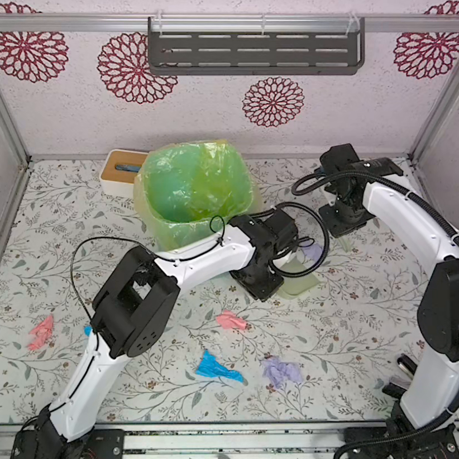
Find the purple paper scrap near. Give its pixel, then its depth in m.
(278, 371), 0.837 m
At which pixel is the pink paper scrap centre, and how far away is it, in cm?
(227, 319), 90.6 cm
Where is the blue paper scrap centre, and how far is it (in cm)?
(208, 364), 86.1 cm
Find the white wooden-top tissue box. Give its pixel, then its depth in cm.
(119, 169), 114.0 cm
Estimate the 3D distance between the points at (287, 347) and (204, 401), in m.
0.208
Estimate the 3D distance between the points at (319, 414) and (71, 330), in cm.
53.7
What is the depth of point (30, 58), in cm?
102.3
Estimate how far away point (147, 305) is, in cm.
53.8
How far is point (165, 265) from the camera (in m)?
0.568
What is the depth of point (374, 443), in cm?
76.4
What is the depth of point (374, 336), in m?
0.902
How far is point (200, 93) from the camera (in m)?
1.121
